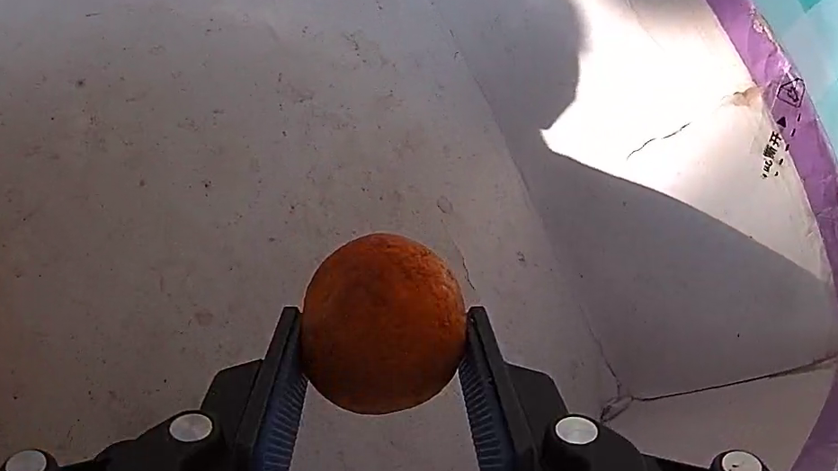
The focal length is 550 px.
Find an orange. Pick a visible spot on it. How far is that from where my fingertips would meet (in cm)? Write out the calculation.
Where the fingertips would meet: at (387, 340), depth ≈ 12.9 cm
Orange: at (381, 324), depth ≈ 10.2 cm
Forward = object depth - fingertip depth = 10.2 - 12.9 = -2.7 cm
Right of the fingertips ≈ -0.1 cm
Down from the fingertips ≈ -1.1 cm
Total distance = √(forward² + right² + down²) = √((-2.7)² + (-0.1)² + (-1.1)²) = 2.9 cm
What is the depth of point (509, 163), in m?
0.22
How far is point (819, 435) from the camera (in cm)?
9.5
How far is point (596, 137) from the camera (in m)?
0.19
